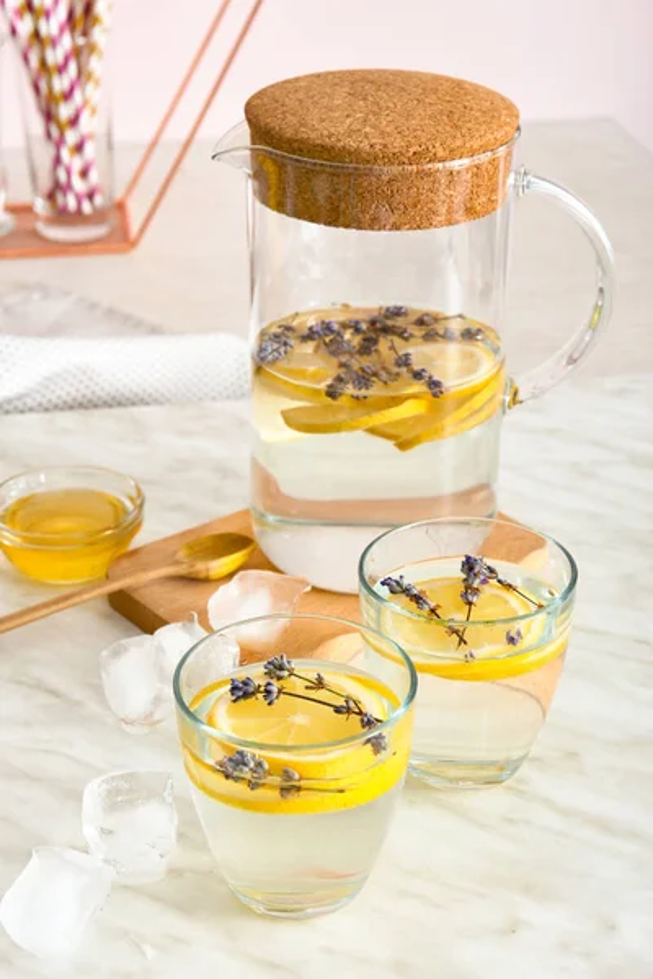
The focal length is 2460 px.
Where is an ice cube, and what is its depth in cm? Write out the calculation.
Pixel: (131, 823)
Endpoints: (118, 772), (146, 881)
Apparent span = √((146 − 118)² + (881 − 772)²) = 113 px
Real span ≈ 4.1 cm
Depth = focal length × real span / apparent span = 2460 × 4.1 / 113 = 89.3 cm
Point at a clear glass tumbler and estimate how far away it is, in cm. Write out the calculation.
Pixel: (296, 756)
Endpoints: (289, 916), (299, 615)
Apparent span = √((299 − 289)² + (916 − 615)²) = 301 px
Real span ≈ 10.3 cm
Depth = focal length × real span / apparent span = 2460 × 10.3 / 301 = 84.2 cm
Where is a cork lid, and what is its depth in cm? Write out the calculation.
Pixel: (382, 147)
Endpoints: (252, 141), (510, 154)
Apparent span = √((510 − 252)² + (154 − 141)²) = 258 px
Real span ≈ 10.2 cm
Depth = focal length × real span / apparent span = 2460 × 10.2 / 258 = 97.3 cm
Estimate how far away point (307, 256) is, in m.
1.02
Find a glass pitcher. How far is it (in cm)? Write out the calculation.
Pixel: (382, 317)
Endpoints: (353, 591), (407, 72)
Apparent span = √((407 − 353)² + (591 − 72)²) = 522 px
Real span ≈ 21.7 cm
Depth = focal length × real span / apparent span = 2460 × 21.7 / 522 = 102.3 cm
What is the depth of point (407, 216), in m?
0.97
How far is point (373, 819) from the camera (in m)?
0.84
